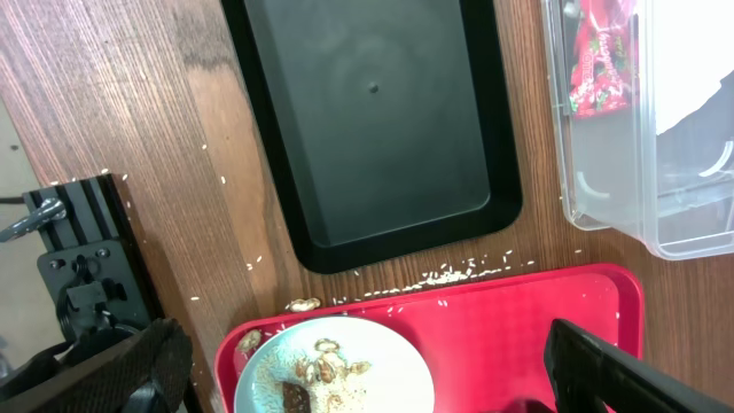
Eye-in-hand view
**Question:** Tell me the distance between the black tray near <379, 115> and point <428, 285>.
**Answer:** 16.2 centimetres

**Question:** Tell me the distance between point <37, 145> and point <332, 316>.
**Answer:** 28.3 centimetres

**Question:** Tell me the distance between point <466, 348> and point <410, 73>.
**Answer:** 26.4 centimetres

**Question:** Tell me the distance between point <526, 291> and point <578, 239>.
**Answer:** 7.0 centimetres

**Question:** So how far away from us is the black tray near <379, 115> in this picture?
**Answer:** 31.5 centimetres

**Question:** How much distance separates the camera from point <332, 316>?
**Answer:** 34.5 centimetres

